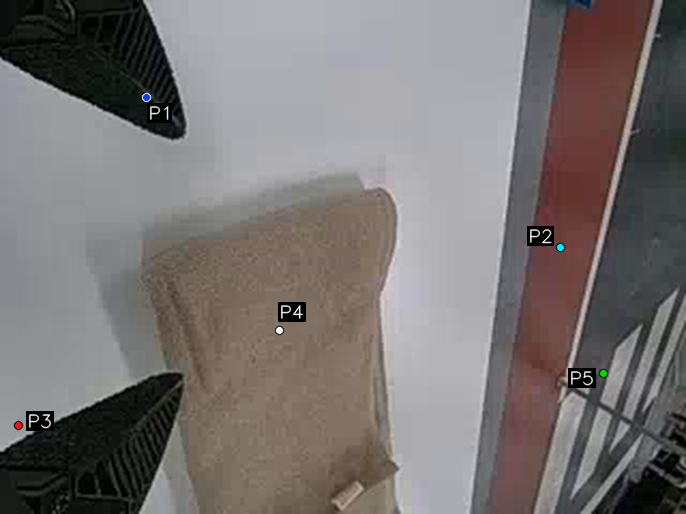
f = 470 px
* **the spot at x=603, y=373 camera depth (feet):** 13.1
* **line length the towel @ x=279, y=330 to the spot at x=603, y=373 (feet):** 14.6
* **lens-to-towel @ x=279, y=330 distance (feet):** 1.1
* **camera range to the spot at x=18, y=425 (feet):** 0.9
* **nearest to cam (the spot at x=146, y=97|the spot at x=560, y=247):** spot at x=146, y=97
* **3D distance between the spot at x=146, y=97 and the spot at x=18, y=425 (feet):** 0.7
